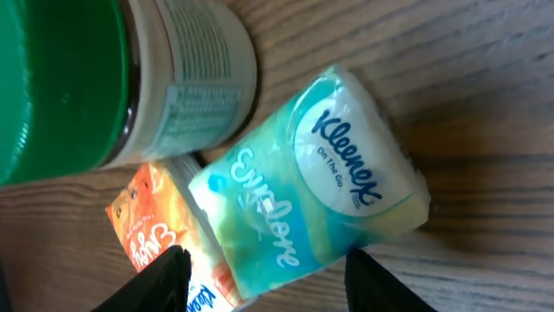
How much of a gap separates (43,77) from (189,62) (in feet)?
0.130

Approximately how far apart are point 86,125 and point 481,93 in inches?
4.34

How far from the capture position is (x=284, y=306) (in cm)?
14.4

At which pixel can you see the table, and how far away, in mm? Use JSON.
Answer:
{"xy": [505, 86], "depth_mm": 91}

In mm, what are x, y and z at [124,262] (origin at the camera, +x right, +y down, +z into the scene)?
(-101, 70, 203)

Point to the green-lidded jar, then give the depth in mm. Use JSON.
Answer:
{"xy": [60, 76], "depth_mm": 63}

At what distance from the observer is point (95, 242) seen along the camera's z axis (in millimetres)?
217

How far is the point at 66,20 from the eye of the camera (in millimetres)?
62

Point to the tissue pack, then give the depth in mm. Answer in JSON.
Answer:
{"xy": [305, 184], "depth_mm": 94}

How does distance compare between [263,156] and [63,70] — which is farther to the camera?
[263,156]

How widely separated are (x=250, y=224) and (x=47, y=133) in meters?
0.065

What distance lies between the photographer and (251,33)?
129 millimetres

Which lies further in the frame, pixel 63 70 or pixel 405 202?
pixel 405 202

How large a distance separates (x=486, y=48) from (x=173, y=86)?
0.094m

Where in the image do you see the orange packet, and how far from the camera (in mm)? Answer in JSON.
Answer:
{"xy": [149, 231], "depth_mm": 132}

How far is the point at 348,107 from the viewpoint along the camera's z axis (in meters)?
0.090

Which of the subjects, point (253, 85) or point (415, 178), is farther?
point (253, 85)

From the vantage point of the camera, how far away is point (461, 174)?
10.0cm

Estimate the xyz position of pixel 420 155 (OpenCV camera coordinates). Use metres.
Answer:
(0.049, 0.000, 0.105)

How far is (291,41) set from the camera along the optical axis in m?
0.121

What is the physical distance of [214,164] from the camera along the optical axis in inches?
4.55
